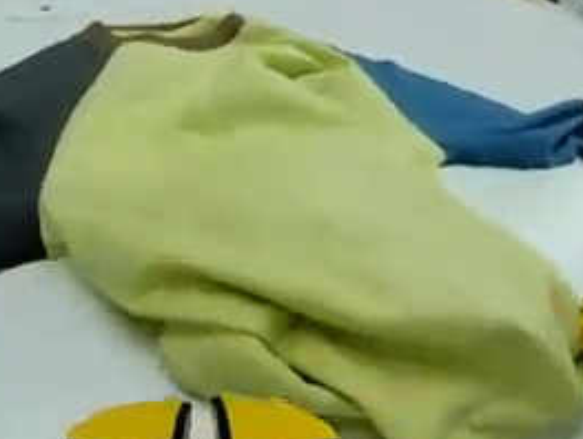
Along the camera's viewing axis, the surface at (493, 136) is 320 millimetres out.
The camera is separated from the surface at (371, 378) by 138 millimetres.
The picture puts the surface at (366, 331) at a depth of 138 millimetres.
